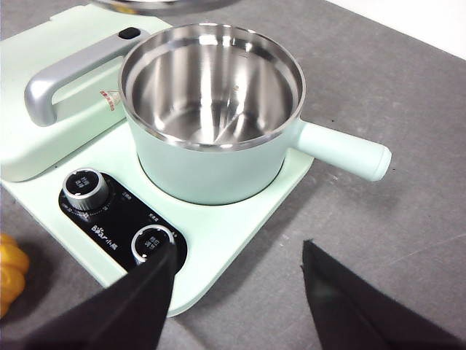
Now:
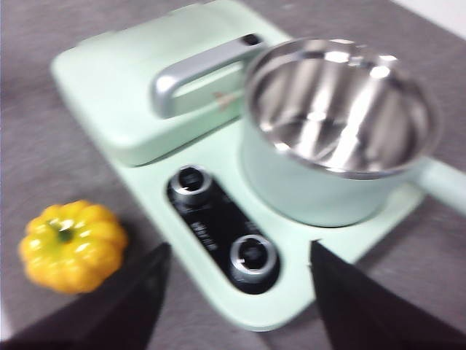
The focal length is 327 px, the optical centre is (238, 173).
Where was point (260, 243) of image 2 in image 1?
[157, 231]
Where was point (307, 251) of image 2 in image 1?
[211, 230]
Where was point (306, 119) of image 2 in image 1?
[200, 106]
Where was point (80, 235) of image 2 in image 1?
out of view
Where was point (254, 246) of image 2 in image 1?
[152, 236]
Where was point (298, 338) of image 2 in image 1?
[218, 314]
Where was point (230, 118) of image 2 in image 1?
[123, 115]
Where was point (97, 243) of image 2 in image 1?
out of view
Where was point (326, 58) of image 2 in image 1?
[200, 43]
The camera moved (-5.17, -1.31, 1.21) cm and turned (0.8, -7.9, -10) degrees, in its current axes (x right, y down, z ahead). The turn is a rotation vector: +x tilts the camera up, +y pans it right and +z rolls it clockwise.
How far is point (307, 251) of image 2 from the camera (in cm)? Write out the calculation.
Match in image 1: (211, 230)
Lens distortion: small
Without the rotation = (211, 230) rotated by (-0.8, 7.9, 10) degrees = (246, 233)
Disparity in x = 246 - 307 = -61 px
Pixels from centre = 246 - 238 = 8 px
Depth = (focal length * move right - pixels from centre * move ahead) / disparity = (327 * (-5.17) - 8 * 1.21) / (-61) = (-1690.59 - 9.68) / (-61) = -1700.27 / (-61) = 27.9 cm
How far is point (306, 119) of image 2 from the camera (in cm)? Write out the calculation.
Match in image 1: (200, 106)
Lens distortion: small
Without the rotation = (200, 106) rotated by (-0.8, 7.9, 10) degrees = (257, 109)
Disparity in x = 257 - 306 = -49 px
Pixels from centre = 257 - 238 = 19 px
Depth = (focal length * move right - pixels from centre * move ahead) / disparity = (327 * (-5.17) - 19 * 1.21) / (-49) = (-1690.59 - 22.99) / (-49) = -1713.58 / (-49) = 35.0 cm
